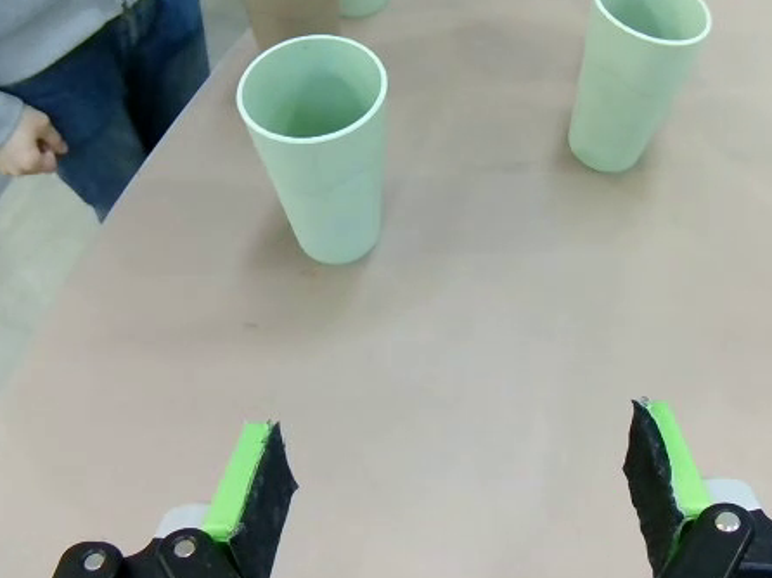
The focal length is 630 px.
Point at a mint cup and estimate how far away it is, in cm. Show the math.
Pixel: (312, 92)
Opposite edges: (257, 147), (383, 151)
Size in the image = sqrt((383 - 257)**2 + (151 - 147)**2) = 126 px
Actual size ~ 7.7 cm
Distance from the camera = focal length * actual size / size in the image = 630 * 7.7 / 126 = 38.5 cm
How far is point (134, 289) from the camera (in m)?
0.473
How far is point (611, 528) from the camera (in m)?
0.370
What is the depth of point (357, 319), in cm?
45.7
